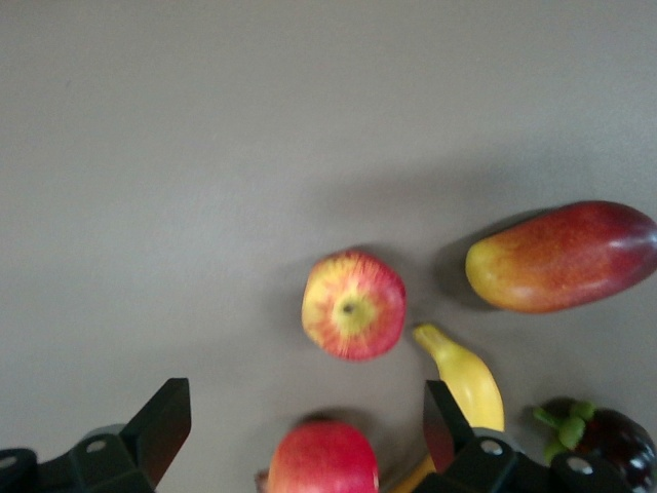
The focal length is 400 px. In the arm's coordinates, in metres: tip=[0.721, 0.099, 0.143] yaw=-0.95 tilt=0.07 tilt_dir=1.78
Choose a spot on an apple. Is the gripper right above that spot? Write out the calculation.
Apple: at (354, 297)
Where the gripper would land: (324, 341)
Error right in the image: about 0.020 m
Error up in the image: about 0.028 m
Image right, in the arm's axes = (cos(yaw), sin(yaw)) = (cos(-0.95), sin(-0.95)) = (0.582, -0.813)
Image up, in the arm's axes = (-sin(yaw), cos(yaw)) = (0.813, 0.582)
Move = error right * image right + error up * image up = 0.020 * (0.582, -0.813) + 0.028 * (0.813, 0.582) = (0.034, 0.000) m
New position = tip + move = (0.721, 0.099) + (0.034, 0.000) = (0.755, 0.099) m
Length of the move = sqrt(0.034^2 + 0.000^2) = 0.034 m
Lined up (within 0.02 m)? 0.034 >= 0.02, so no
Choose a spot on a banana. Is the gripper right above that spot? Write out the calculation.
Banana: at (468, 379)
Where the gripper would land: (324, 341)
Error right in the image: about 0.099 m
Error up in the image: about -0.038 m
Image right, in the arm's axes = (cos(yaw), sin(yaw)) = (cos(-0.95), sin(-0.95)) = (0.582, -0.813)
Image up, in the arm's axes = (-sin(yaw), cos(yaw)) = (0.813, 0.582)
Move = error right * image right + error up * image up = 0.099 * (0.582, -0.813) + (-0.038) * (0.813, 0.582) = (0.027, -0.103) m
New position = tip + move = (0.721, 0.099) + (0.027, -0.103) = (0.748, -0.004) m
Length of the move = sqrt(0.027^2 + (-0.103)^2) = 0.106 m
Lined up (within 0.02 m)? 0.106 >= 0.02, so no
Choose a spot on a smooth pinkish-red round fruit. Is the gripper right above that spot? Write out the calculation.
Smooth pinkish-red round fruit: at (322, 456)
Where the gripper would land: (324, 341)
Error right in the image: about -0.003 m
Error up in the image: about -0.081 m
Image right, in the arm's axes = (cos(yaw), sin(yaw)) = (cos(-0.95), sin(-0.95)) = (0.582, -0.813)
Image up, in the arm's axes = (-sin(yaw), cos(yaw)) = (0.813, 0.582)
Move = error right * image right + error up * image up = -0.003 * (0.582, -0.813) + (-0.081) * (0.813, 0.582) = (-0.068, -0.045) m
New position = tip + move = (0.721, 0.099) + (-0.068, -0.045) = (0.653, 0.054) m
Length of the move = sqrt((-0.068)^2 + (-0.045)^2) = 0.082 m
Lined up (within 0.02 m)? 0.082 >= 0.02, so no
